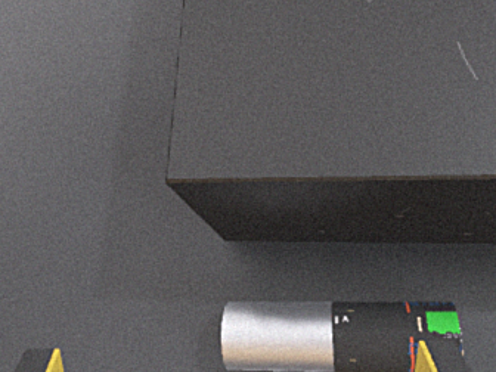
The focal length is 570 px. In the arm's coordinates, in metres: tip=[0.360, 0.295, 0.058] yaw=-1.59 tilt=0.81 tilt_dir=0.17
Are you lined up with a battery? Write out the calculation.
Battery: pixel (334, 334)
Where the gripper would land, going straight down: (289, 367)
Offset right in the image ≈ 0.015 m
Offset up in the image ≈ 0.009 m
Image right, in the arm's axes = (cos(yaw), sin(yaw)) = (cos(-1.59), sin(-1.59)) = (-0.019, -1.000)
Image up, in the arm's axes = (-sin(yaw), cos(yaw)) = (1.000, -0.019)
Move = offset right * image right + offset up * image up = 0.015 * (-0.019, -1.000) + 0.009 * (1.000, -0.019) = (0.009, -0.015) m
Target = tip + move = (0.360, 0.295) + (0.009, -0.015) = (0.369, 0.280) m
Length of the move = sqrt(0.009^2 + (-0.015)^2) = 0.017 m
Lined up (within 0.02 m)? 0.017 < 0.02, so yes
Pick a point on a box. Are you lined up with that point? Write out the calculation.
Box: pixel (445, 25)
Where the gripper would land, going straight down: (289, 367)
Offset right in the image ≈ 0.049 m
Offset up in the image ≈ 0.078 m
Image right, in the arm's axes = (cos(yaw), sin(yaw)) = (cos(-1.59), sin(-1.59)) = (-0.019, -1.000)
Image up, in the arm's axes = (-sin(yaw), cos(yaw)) = (1.000, -0.019)
Move = offset right * image right + offset up * image up = 0.049 * (-0.019, -1.000) + 0.078 * (1.000, -0.019) = (0.077, -0.050) m
Target = tip + move = (0.360, 0.295) + (0.077, -0.050) = (0.437, 0.245) m
Length of the move = sqrt(0.077^2 + (-0.050)^2) = 0.092 m
Lined up (within 0.02 m)? 0.092 >= 0.02, so no
